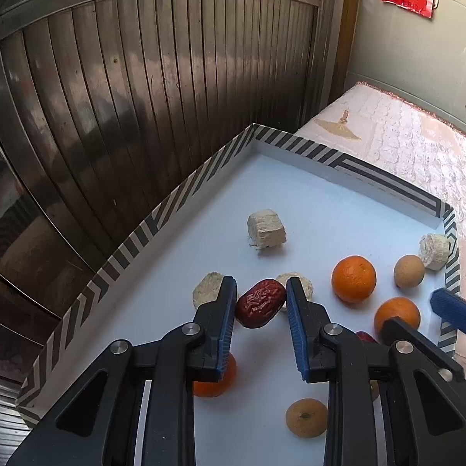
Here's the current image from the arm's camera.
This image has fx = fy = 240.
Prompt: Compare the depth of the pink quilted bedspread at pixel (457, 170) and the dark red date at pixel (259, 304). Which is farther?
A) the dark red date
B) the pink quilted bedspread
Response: B) the pink quilted bedspread

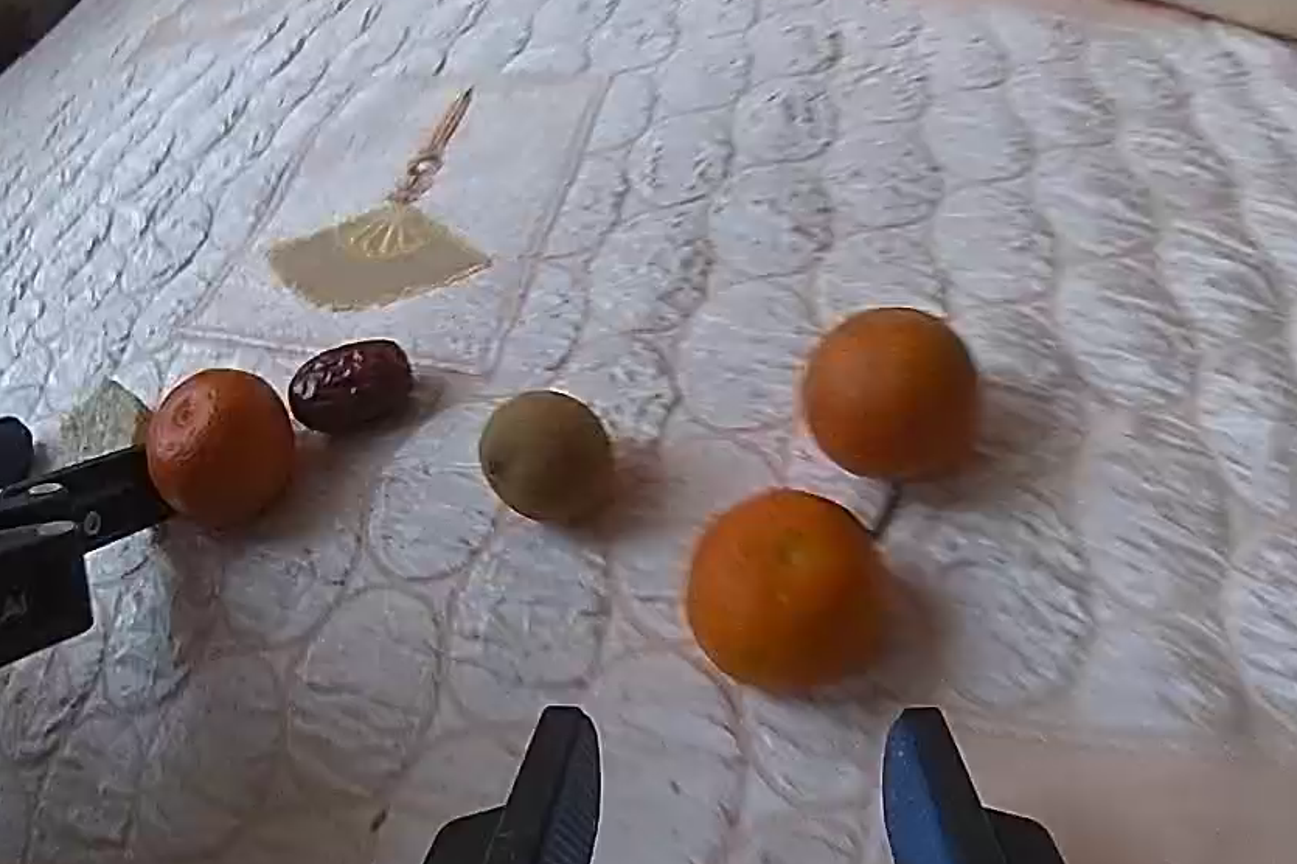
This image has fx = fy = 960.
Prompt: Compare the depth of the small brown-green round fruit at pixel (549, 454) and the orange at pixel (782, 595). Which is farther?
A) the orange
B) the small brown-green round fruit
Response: B) the small brown-green round fruit

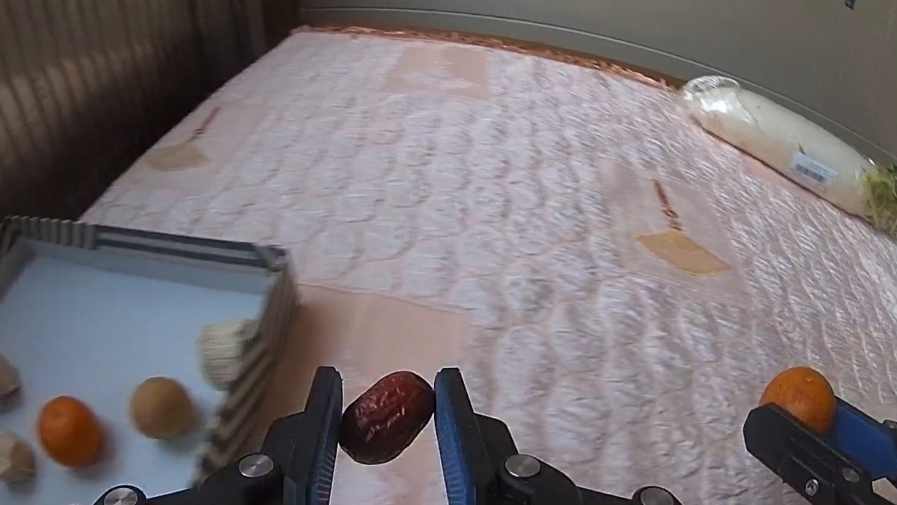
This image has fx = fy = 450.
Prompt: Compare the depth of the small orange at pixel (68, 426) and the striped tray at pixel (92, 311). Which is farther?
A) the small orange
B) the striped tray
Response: B) the striped tray

